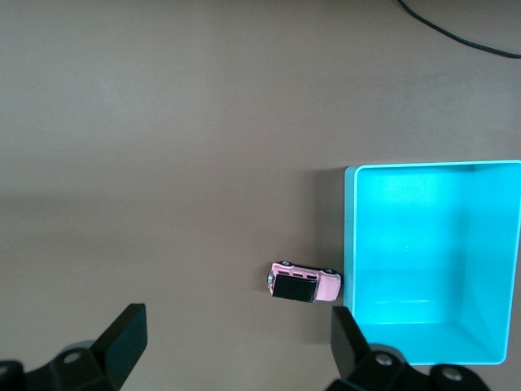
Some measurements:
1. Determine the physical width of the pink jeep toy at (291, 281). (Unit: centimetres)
Maybe 5.8 cm.
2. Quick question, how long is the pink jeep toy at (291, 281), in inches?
I'd say 5.0 in.
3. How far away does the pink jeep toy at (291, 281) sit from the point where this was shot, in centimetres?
Close to 53.3 cm.
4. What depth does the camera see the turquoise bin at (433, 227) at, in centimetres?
55.3 cm.
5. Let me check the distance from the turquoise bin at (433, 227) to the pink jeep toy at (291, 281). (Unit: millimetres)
That's roughly 268 mm.
